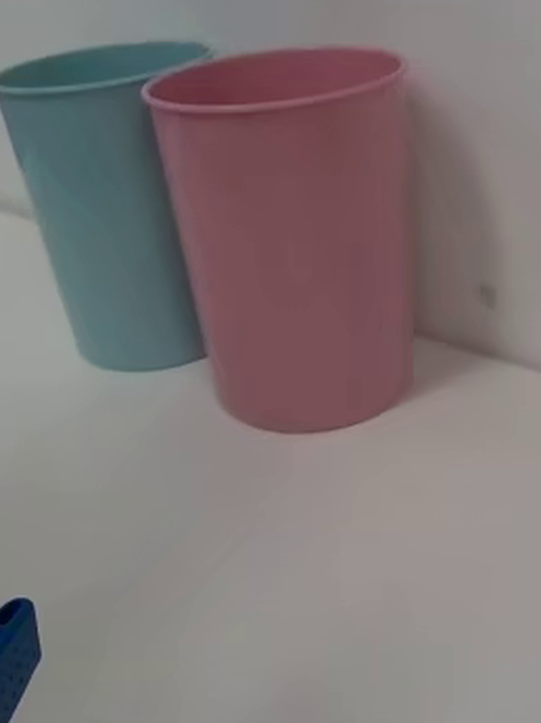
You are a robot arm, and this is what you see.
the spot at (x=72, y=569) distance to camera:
0.478 m
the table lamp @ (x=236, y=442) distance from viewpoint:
not in this picture
